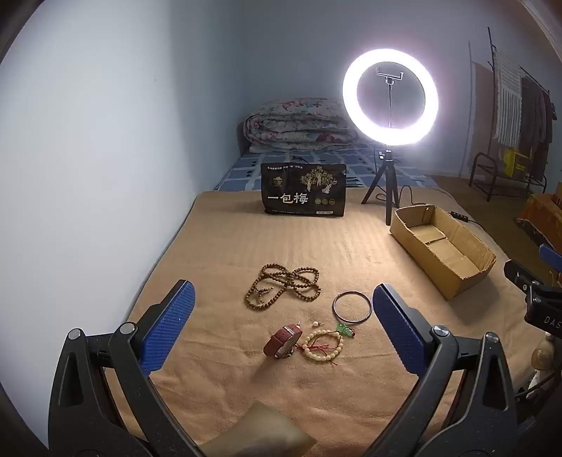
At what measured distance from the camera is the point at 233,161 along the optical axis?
1.14 m

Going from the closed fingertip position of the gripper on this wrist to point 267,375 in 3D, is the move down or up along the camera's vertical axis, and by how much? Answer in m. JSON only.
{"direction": "down", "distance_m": 0.185}

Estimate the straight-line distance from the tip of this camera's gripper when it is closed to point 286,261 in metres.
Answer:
0.33

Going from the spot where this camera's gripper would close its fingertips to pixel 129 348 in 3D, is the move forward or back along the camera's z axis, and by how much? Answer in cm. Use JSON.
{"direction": "back", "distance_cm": 7.8}

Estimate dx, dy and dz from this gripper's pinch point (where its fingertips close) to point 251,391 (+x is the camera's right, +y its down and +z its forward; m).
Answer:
(-0.042, 0.199, 0.100)

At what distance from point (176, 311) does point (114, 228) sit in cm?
37.2

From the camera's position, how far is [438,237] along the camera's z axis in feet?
1.52

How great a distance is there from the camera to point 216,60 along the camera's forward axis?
776mm

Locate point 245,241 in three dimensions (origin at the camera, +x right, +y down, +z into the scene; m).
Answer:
(-0.088, 0.047, 0.519)

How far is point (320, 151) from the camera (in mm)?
1227

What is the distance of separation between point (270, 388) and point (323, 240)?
1.151ft

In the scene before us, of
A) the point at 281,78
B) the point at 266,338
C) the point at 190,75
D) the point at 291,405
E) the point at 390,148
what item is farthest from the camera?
the point at 281,78

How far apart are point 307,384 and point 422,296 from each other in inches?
10.47

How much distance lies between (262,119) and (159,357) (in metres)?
1.26

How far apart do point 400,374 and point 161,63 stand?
849 millimetres

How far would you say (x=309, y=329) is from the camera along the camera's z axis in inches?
12.45

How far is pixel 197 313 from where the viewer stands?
0.34 meters

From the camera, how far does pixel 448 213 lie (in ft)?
1.84

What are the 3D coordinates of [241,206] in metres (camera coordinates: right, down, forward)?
(-0.128, -0.050, 0.671)

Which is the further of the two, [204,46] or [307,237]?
[204,46]

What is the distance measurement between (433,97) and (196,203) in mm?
781

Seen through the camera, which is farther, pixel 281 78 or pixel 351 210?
pixel 281 78

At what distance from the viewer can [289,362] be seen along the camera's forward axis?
0.884 feet

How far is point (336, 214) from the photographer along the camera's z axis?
591mm

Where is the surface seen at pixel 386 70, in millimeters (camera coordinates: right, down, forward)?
(259, -375, 391)

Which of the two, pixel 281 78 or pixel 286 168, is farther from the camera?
pixel 281 78

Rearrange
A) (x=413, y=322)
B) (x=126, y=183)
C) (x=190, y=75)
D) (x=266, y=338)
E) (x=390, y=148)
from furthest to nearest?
(x=190, y=75)
(x=390, y=148)
(x=126, y=183)
(x=266, y=338)
(x=413, y=322)
